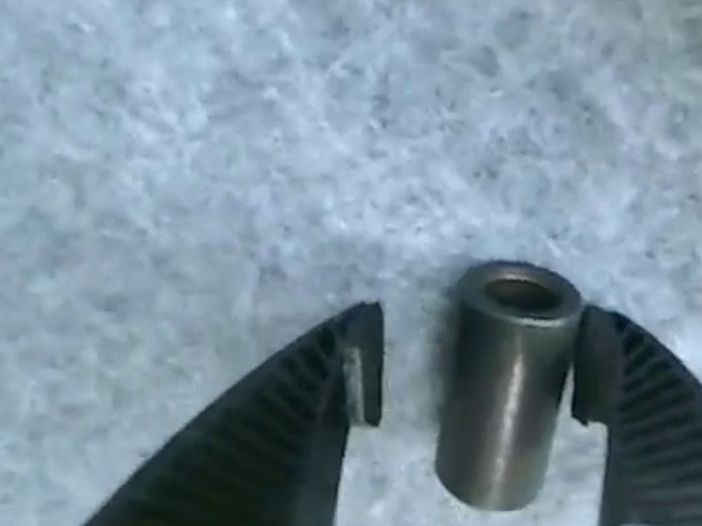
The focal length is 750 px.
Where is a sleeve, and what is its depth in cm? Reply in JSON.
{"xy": [504, 416], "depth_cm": 10.9}
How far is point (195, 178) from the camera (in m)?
0.105
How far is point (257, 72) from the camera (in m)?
0.101
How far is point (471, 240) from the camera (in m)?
0.110
